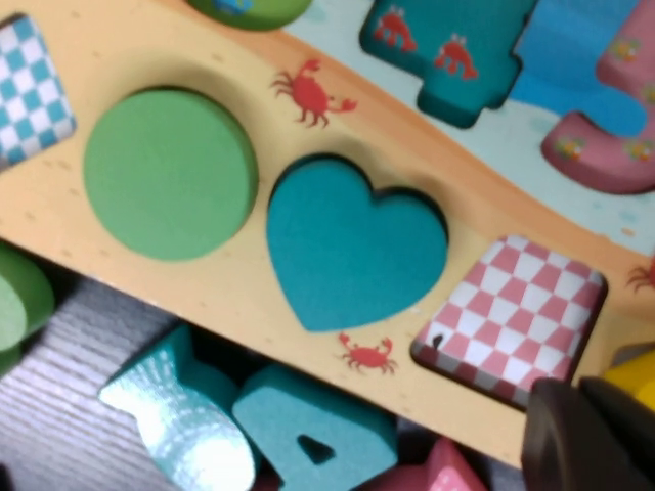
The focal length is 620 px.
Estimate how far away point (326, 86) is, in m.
0.119
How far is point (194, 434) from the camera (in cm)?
14.0
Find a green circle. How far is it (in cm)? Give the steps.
Pixel: (169, 169)
Edge pixels: (123, 100), (216, 246)
Size in the image = sqrt((216 - 123)**2 + (246 - 100)**2) = 173 px
Physical size ~ 3.3 cm
Distance from the camera = focal length * physical size / size in the image = 620 * 3.3 / 173 = 11.8 cm
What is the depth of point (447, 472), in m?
0.135
